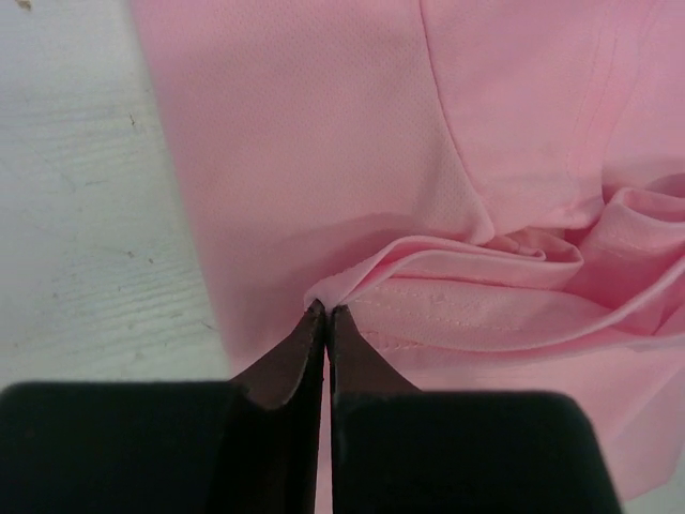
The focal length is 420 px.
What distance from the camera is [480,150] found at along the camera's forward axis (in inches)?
6.08

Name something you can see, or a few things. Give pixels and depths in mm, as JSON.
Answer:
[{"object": "t-shirt", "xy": [321, 161], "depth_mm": 151}]

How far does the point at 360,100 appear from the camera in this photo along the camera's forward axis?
146mm

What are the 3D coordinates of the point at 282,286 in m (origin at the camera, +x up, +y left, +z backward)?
(-0.010, 0.027, -0.164)

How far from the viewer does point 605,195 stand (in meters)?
0.178

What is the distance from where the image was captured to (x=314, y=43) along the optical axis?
0.137 meters

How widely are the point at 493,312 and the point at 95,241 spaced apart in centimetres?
15.4

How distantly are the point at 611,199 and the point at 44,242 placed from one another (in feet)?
0.718

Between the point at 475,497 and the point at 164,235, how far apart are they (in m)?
0.146

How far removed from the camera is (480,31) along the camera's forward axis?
143 millimetres

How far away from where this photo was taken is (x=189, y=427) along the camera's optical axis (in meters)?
0.032

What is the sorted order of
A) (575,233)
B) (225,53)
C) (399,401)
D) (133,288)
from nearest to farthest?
1. (399,401)
2. (225,53)
3. (133,288)
4. (575,233)

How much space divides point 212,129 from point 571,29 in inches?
5.24

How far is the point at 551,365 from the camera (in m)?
0.184

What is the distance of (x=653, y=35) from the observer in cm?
16.0

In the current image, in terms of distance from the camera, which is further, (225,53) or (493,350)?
(493,350)

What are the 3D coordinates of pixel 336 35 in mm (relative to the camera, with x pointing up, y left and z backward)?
(74, 4, -137)
